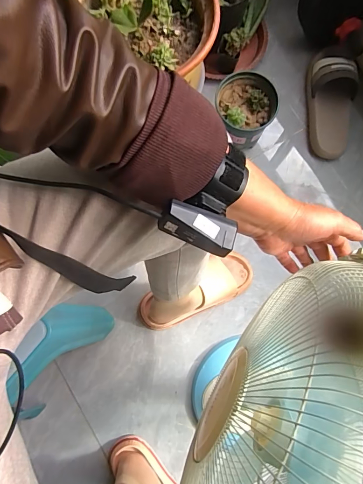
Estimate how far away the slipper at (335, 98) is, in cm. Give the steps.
Edges: (337, 54), (318, 158)
True span parallel to the image plane ≈ 25.5 cm
Apparent span = √((337 − 318)² + (158 − 54)²) = 106 px
Focal length ≈ 340 px
Depth = focal length × true span / apparent span = 340 × 25.5 / 106 = 81.8 cm
